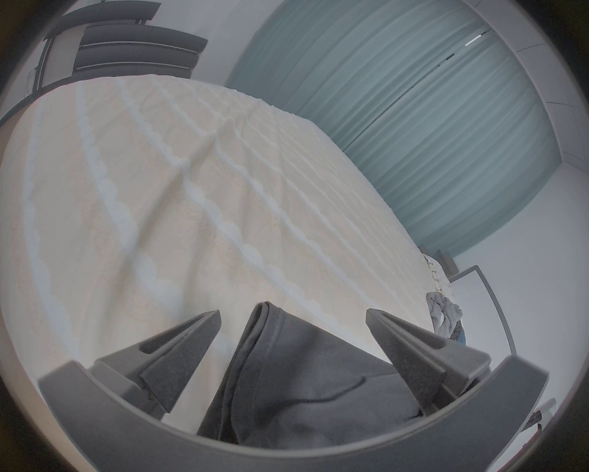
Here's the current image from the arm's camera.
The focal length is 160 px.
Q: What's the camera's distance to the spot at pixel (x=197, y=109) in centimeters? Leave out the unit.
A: 20.1
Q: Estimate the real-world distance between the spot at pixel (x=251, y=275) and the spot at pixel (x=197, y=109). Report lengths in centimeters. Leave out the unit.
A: 29.1
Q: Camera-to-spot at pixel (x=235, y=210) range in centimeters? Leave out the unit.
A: 15.7
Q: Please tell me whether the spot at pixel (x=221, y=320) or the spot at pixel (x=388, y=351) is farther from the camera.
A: spot at pixel (x=221, y=320)
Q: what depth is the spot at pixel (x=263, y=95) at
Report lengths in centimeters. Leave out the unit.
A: 128.7
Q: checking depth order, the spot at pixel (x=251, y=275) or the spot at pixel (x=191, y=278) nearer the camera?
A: spot at pixel (x=191, y=278)
